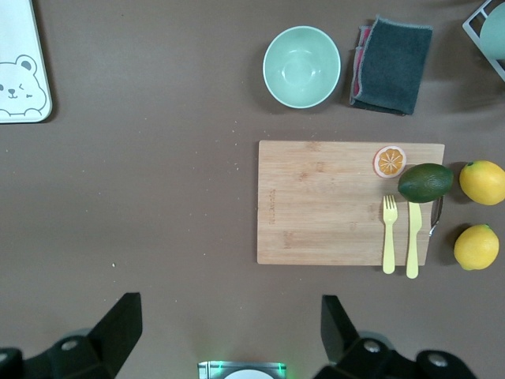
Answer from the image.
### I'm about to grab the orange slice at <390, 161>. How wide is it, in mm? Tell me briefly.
The orange slice at <390, 161> has a width of 56 millimeters.

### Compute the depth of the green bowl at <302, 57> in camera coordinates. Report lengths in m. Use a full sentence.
The camera sees the green bowl at <302, 57> at a depth of 0.498 meters.

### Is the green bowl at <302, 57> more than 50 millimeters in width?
yes

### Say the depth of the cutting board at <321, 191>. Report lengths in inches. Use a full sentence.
From the viewpoint of this photo, the cutting board at <321, 191> is 21.9 inches away.

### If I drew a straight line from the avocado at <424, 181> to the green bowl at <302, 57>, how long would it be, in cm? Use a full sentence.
Measured point to point, the avocado at <424, 181> and the green bowl at <302, 57> are 28.5 centimeters apart.

